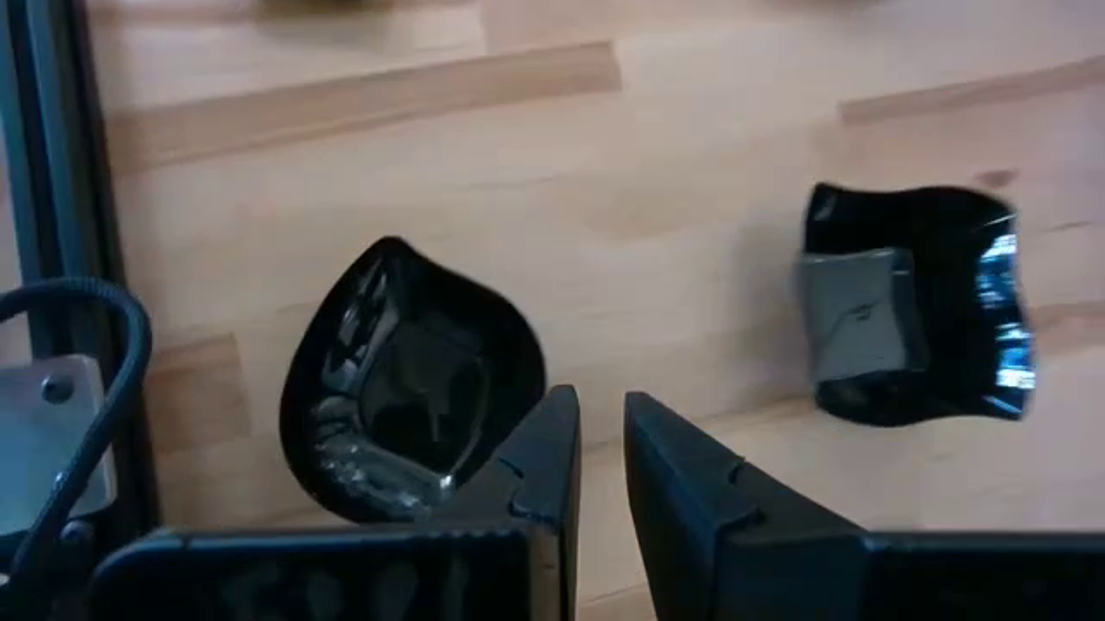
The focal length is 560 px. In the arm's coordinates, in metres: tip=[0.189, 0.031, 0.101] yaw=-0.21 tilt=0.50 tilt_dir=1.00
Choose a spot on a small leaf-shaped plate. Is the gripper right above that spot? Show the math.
Small leaf-shaped plate: at (413, 401)
Spot straight below the gripper: (530, 397)
Error right in the image ≈ -0.044 m
Error up in the image ≈ -0.001 m
Image right, in the arm's axes = (cos(yaw), sin(yaw)) = (cos(-0.21), sin(-0.21)) = (0.978, -0.208)
Image up, in the arm's axes = (-sin(yaw), cos(yaw)) = (0.208, 0.978)
Move = error right * image right + error up * image up = -0.044 * (0.978, -0.208) + (-0.001) * (0.208, 0.978) = (-0.043, 0.008) m
Goal = tip + move = (0.189, 0.031) + (-0.043, 0.008) = (0.146, 0.039) m
Length of the move = sqrt((-0.043)^2 + 0.008^2) = 0.044 m
Lined up (within 0.02 m)? 0.044 >= 0.02, so no
